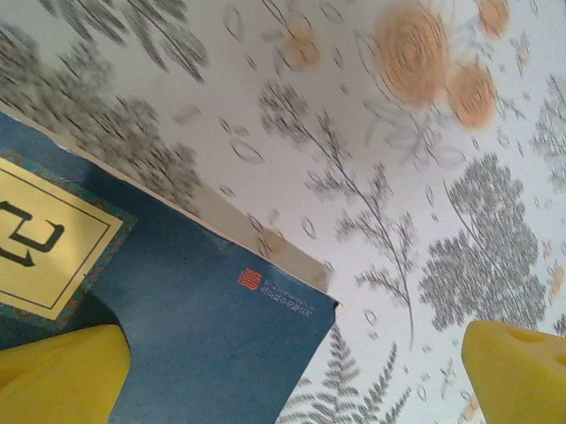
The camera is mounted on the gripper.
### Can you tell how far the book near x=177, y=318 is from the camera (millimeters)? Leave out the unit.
99

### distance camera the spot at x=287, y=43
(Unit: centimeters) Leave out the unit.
11.2

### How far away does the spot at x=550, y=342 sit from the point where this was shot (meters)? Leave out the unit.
0.075

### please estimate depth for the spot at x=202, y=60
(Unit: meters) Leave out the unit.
0.101

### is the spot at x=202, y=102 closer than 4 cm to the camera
Nope.

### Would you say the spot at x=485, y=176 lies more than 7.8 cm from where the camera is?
Yep.

